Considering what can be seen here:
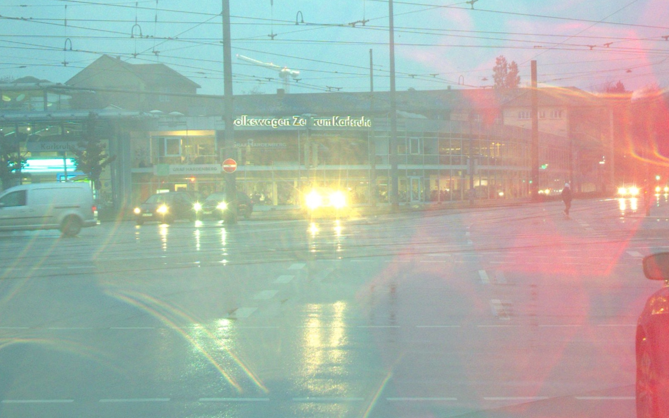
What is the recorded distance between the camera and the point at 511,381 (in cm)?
1188

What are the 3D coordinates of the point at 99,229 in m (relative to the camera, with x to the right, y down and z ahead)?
(-8.06, 0.69, 49.54)

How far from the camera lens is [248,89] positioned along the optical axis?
2381 inches

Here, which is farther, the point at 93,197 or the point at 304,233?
the point at 304,233

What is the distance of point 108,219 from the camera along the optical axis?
49831mm

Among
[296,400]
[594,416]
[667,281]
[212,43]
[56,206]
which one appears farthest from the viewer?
[212,43]

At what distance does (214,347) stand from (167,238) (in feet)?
16.2

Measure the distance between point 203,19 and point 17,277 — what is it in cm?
3698

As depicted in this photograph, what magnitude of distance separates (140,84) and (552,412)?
51.2 meters

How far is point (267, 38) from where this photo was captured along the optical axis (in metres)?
60.4

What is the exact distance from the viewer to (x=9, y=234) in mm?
48901

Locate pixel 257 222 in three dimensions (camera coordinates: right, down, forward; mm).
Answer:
(-3228, 541, 60754)

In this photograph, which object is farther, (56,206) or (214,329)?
(214,329)

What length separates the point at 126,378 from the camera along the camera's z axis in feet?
39.1

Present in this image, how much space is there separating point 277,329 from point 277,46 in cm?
1180

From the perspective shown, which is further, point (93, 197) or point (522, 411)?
point (93, 197)

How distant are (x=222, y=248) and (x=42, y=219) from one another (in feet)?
41.7

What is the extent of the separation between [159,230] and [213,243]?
2343 mm

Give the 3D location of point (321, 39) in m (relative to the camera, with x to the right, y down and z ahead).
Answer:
(-0.54, -7.07, 60.36)

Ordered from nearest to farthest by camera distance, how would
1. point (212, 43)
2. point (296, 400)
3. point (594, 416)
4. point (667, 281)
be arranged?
point (667, 281) → point (594, 416) → point (296, 400) → point (212, 43)

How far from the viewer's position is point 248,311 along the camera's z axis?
60569 mm

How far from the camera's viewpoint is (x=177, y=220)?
6047 centimetres

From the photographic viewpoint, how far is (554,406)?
34.2 feet
